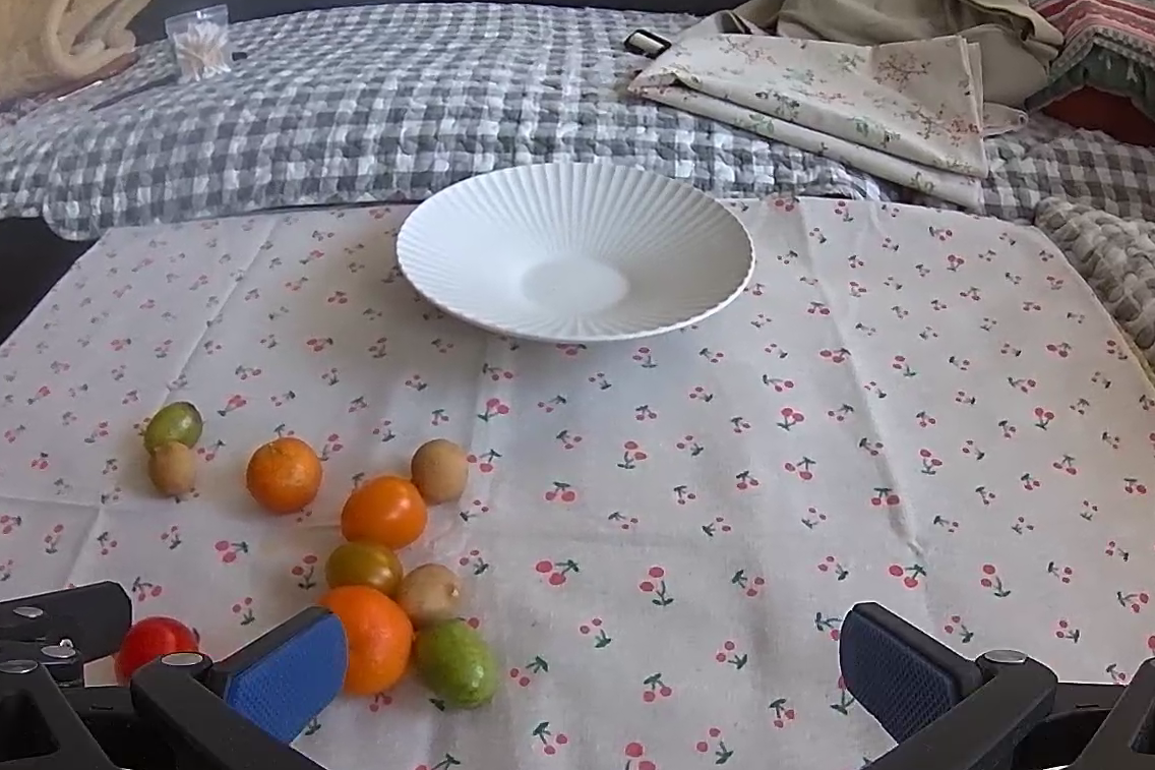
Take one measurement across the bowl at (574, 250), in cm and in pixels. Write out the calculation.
Real size ≈ 21.4 cm
Opposite edges: (396, 253), (754, 253)
Size in the image = 754 - 396 = 358 px
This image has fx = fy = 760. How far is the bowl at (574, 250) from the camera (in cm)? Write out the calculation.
Depth = focal length · real size / size in the image = 760 · 21.4 / 358 = 45.4 cm
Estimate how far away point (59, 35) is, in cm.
76.2
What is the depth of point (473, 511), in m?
0.343
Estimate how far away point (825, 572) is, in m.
0.316
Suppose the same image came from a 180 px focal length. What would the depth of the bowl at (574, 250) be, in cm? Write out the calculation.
Depth = focal length · real size / size in the image = 180 · 21.4 / 358 = 10.8 cm
